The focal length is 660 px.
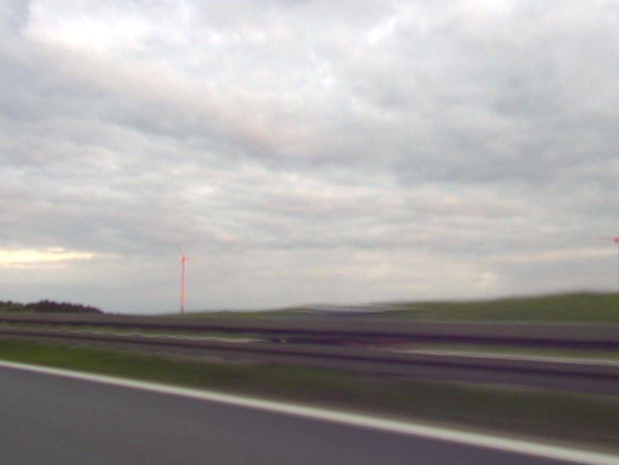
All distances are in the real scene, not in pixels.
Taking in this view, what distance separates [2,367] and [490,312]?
773 inches

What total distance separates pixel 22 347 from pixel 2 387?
8616 mm

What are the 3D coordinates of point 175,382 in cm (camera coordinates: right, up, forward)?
(-234, -262, 1219)

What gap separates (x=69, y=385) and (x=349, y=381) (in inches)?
198

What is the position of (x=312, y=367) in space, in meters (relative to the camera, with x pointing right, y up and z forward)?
(0.06, -1.95, 9.85)

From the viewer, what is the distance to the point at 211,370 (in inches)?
541

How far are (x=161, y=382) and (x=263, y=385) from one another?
2324 millimetres

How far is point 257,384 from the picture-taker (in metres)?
12.3

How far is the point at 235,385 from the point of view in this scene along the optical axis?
11108mm

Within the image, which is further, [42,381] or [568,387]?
[42,381]

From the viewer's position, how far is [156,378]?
12.9 meters

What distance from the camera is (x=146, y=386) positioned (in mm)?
11642

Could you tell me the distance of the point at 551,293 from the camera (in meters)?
29.7

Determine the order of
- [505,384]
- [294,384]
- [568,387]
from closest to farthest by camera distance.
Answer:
[568,387] < [505,384] < [294,384]

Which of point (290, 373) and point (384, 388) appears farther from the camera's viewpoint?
point (290, 373)

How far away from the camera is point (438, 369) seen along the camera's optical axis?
318 inches

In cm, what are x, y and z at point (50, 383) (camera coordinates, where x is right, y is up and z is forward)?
(-458, -267, 1266)

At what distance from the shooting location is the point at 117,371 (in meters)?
13.9

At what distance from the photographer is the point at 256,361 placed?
10879mm

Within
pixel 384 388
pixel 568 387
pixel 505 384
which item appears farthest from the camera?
pixel 384 388

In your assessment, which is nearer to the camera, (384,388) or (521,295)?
(384,388)

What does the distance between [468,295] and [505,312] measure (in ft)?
22.8

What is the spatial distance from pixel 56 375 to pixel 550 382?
10.5m
